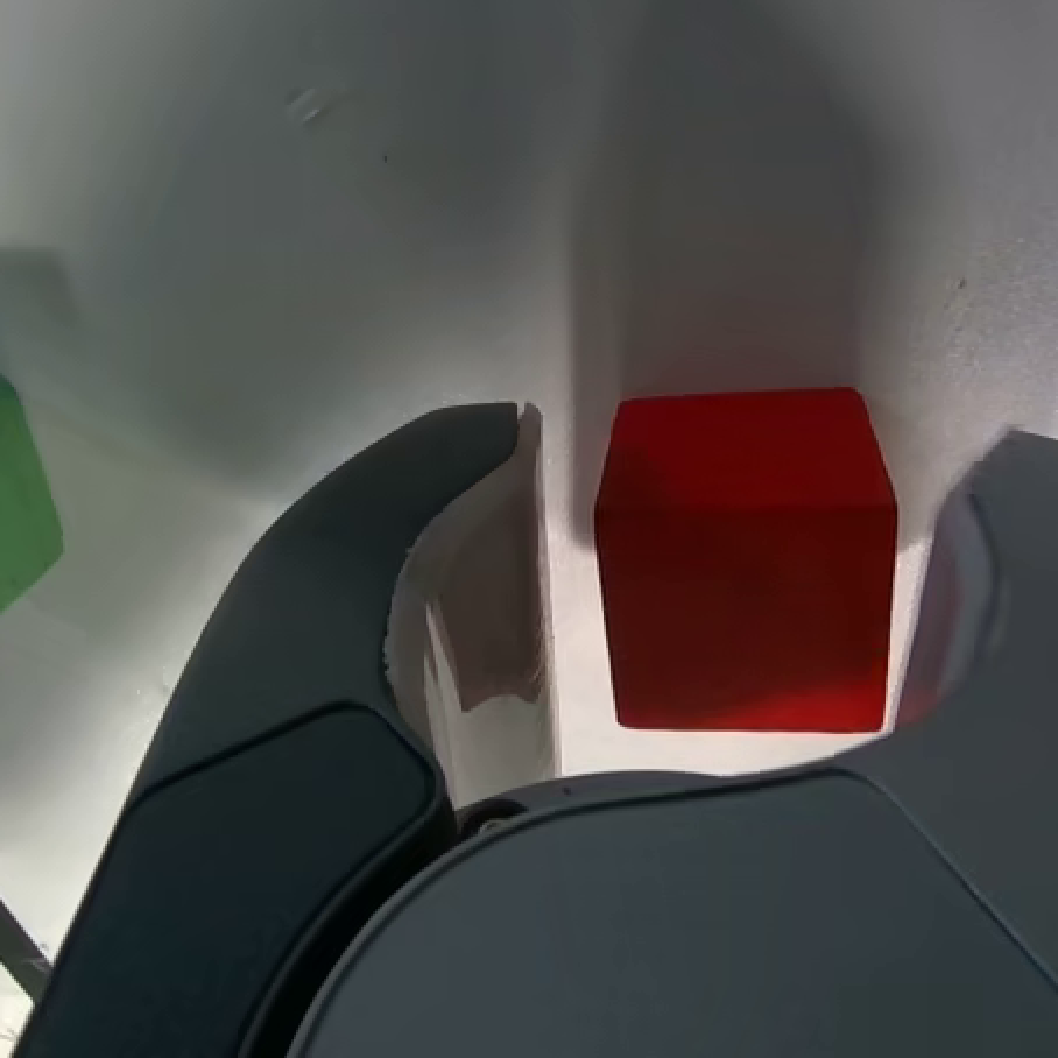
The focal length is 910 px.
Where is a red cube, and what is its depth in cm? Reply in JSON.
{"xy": [746, 560], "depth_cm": 11.9}
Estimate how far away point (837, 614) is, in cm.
12.1
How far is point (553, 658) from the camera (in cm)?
18.8
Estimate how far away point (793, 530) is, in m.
0.117
